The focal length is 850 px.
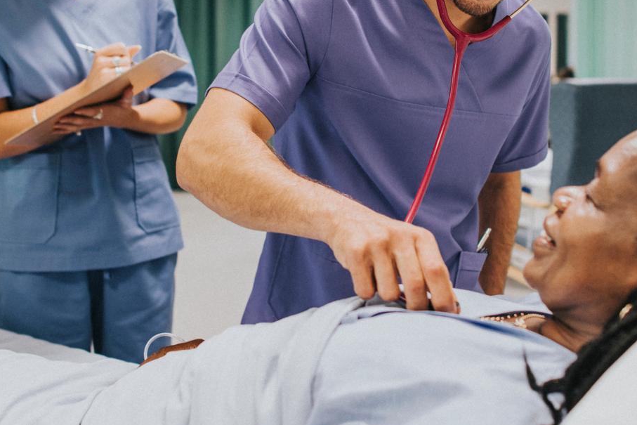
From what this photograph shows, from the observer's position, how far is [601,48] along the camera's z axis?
5736mm

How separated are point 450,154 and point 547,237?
33 centimetres

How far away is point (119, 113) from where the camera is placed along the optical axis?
5.34 ft

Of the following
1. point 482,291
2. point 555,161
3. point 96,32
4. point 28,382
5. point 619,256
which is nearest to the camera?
point 619,256

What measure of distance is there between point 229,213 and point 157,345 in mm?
806

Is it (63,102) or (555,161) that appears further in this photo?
(555,161)

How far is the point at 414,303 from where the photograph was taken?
2.85 feet

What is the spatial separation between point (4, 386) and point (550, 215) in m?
0.77

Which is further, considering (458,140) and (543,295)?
(458,140)

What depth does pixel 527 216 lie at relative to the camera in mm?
4107

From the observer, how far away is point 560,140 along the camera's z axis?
3.54 meters

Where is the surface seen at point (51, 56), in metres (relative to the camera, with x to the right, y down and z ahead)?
(-0.55, -0.32, 1.72)

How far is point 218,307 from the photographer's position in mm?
3687

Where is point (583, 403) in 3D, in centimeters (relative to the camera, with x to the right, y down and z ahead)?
(21, 15, 69)

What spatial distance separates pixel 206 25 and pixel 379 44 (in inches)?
230

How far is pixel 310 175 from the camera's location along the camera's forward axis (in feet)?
4.20

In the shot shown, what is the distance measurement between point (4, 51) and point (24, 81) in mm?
70

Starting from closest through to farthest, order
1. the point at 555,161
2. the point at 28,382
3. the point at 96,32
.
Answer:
the point at 28,382 → the point at 96,32 → the point at 555,161

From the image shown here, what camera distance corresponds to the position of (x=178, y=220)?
1.82m

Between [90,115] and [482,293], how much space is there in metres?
0.79

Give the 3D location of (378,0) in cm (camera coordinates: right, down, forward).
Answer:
(9, -31, 123)

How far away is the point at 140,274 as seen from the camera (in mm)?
1744

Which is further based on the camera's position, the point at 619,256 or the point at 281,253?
the point at 281,253
